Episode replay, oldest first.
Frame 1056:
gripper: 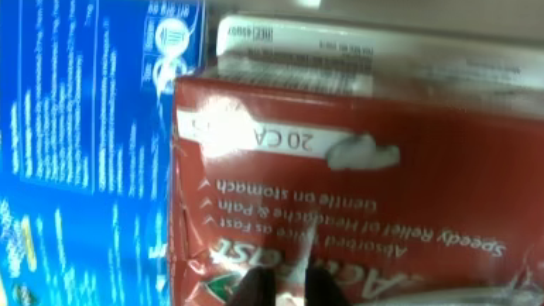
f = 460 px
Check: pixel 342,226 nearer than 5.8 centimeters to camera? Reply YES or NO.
NO.
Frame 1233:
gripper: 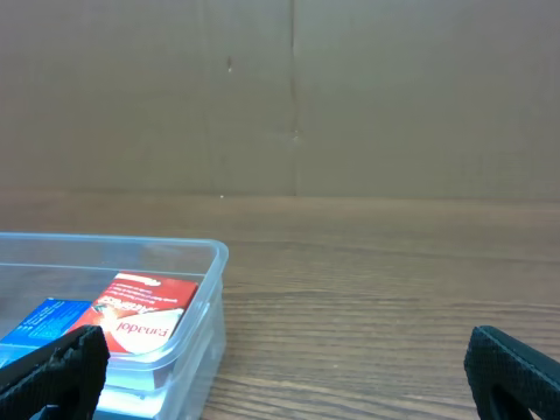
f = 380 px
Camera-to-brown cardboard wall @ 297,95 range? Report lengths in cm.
Roughly 59.1 centimeters.
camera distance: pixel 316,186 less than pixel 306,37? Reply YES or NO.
NO.
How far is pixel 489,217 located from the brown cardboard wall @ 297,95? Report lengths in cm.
Roughly 33.7 centimeters.
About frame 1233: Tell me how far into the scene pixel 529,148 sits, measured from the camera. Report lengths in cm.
Roughly 55.9 centimeters.
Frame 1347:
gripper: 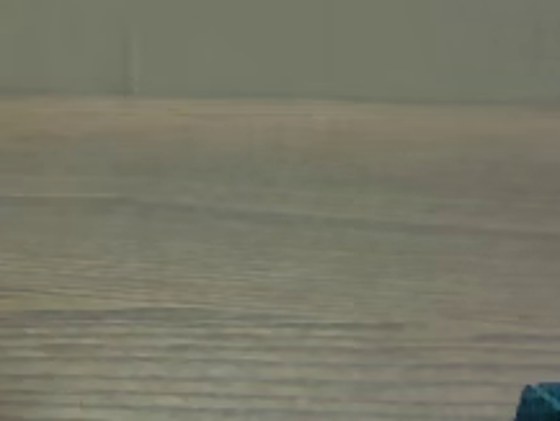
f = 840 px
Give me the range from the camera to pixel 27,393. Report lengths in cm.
Roughly 35.7 centimeters.
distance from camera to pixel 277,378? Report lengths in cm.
Roughly 38.0 centimeters.
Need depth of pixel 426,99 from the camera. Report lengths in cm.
Roughly 64.5 centimeters.
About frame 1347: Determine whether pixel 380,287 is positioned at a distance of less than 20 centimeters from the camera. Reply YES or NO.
NO.
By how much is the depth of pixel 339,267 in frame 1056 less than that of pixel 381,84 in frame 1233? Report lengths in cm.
46.9 centimeters.
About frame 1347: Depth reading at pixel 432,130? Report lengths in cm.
Roughly 60.0 centimeters.
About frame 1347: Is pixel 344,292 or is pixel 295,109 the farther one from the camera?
Pixel 295,109.
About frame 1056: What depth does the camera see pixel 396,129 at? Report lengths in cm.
Roughly 8.3 centimeters.
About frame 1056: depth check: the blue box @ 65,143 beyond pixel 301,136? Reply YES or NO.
YES.
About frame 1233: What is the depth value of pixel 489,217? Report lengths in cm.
Roughly 53.9 centimeters.
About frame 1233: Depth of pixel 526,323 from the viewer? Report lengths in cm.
Roughly 34.8 centimeters.
